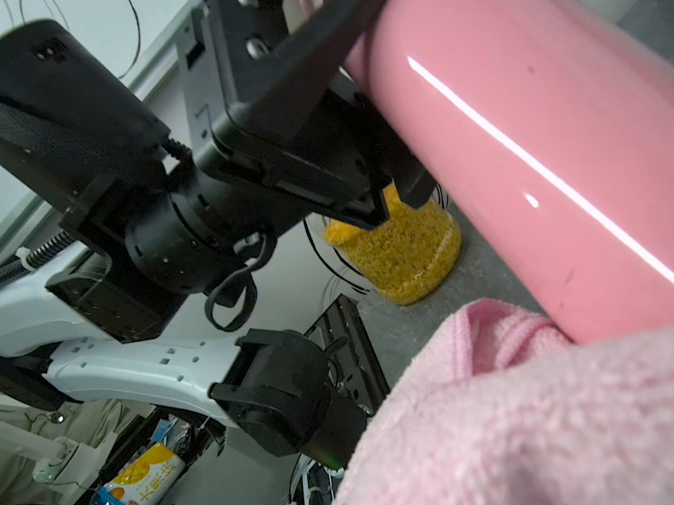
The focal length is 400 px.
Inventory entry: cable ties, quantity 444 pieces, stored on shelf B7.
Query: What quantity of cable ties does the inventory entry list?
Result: The entry lists 444 pieces of cable ties.
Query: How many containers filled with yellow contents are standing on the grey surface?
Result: Just one
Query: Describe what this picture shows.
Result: A black and white robot arm is at a shiny pink cylinder, with a fluffy pink cloth in front and a clear container of yellow contents on a grey surface behind.
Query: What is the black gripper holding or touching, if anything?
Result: It appears to be gripping a smooth, glossy pink cylindrical object.
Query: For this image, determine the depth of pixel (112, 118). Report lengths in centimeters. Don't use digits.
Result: twenty-one centimetres
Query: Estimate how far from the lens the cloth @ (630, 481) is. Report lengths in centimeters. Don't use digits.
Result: four centimetres
